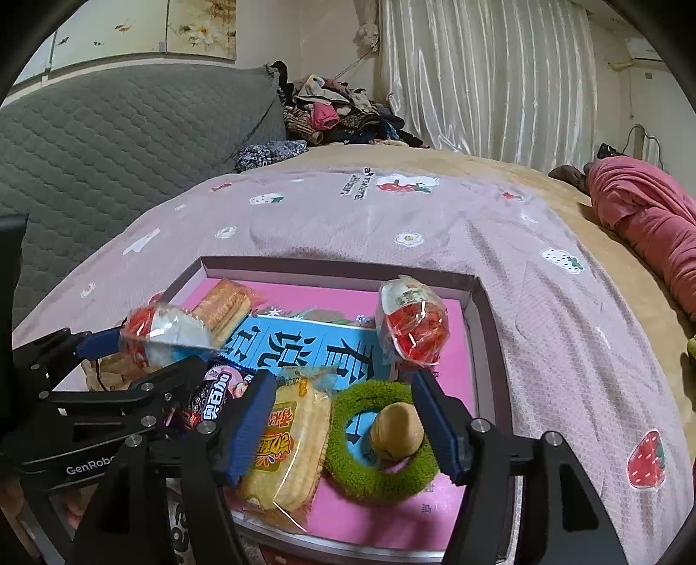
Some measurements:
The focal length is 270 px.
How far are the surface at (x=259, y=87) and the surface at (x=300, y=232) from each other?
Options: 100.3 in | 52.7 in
52.7 in
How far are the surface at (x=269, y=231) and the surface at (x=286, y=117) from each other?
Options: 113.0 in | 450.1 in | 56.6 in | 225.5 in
56.6 in
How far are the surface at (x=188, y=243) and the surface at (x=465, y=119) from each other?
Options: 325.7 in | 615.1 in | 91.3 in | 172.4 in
91.3 in
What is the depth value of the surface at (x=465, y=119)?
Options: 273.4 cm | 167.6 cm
167.6 cm
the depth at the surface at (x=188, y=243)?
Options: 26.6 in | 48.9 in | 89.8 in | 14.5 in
14.5 in
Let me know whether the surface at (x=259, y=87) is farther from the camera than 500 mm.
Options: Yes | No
Yes
